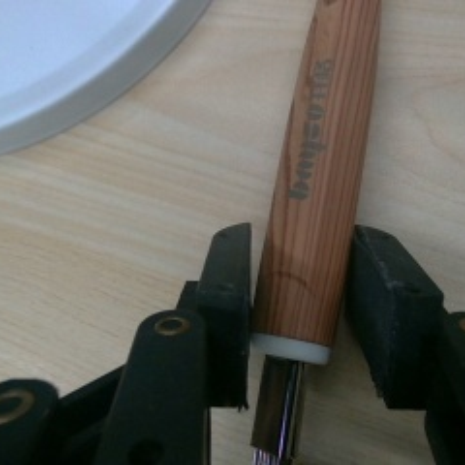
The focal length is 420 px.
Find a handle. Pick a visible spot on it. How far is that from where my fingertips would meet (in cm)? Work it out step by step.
Where the fingertips would meet: at (298, 256), depth ≈ 11.2 cm
Handle: at (309, 233), depth ≈ 8.3 cm
Forward = object depth - fingertip depth = 8.3 - 11.2 = -2.9 cm
Right of the fingertips ≈ 0.0 cm
Down from the fingertips ≈ -0.6 cm
Total distance = √(forward² + right² + down²) = √((-2.9)² + 0.0² + (-0.6)²) = 3.0 cm
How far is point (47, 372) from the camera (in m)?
0.121
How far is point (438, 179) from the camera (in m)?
0.114
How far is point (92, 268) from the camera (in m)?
0.126
